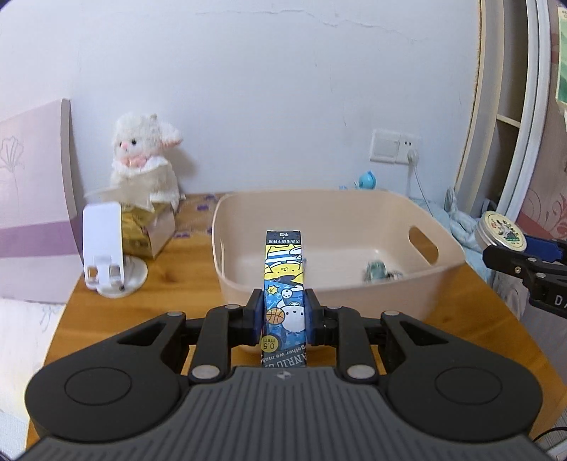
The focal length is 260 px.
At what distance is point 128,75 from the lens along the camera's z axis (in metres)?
0.44

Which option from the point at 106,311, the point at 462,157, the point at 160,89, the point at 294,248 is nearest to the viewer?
the point at 294,248

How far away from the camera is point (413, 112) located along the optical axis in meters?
0.64

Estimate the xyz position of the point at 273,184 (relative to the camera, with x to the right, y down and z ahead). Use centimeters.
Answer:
(-3.3, -12.4, 67.8)

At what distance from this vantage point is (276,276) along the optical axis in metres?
0.15

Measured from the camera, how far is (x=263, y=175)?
0.66 m

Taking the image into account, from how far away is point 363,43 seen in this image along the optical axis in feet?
1.70

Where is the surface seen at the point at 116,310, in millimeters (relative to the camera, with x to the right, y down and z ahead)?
(-242, 111, 310)

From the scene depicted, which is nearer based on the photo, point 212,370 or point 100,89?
point 212,370

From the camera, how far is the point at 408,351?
6.6 cm

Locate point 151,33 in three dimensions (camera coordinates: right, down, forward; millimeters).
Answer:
(-299, -443, 405)

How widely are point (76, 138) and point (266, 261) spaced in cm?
65.5

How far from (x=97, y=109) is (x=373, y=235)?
0.67 m

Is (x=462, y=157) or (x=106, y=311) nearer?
(x=106, y=311)

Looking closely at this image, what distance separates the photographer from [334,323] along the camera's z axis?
103 millimetres

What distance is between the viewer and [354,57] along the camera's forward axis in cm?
53.5

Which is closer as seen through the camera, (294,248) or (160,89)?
(294,248)

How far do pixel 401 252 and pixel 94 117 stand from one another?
0.73 metres

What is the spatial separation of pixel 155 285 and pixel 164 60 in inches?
18.79

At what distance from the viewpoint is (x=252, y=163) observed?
0.64m

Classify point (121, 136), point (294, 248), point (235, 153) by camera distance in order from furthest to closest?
point (235, 153)
point (121, 136)
point (294, 248)

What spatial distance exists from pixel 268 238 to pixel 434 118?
76.2 cm

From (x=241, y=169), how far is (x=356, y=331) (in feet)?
1.97
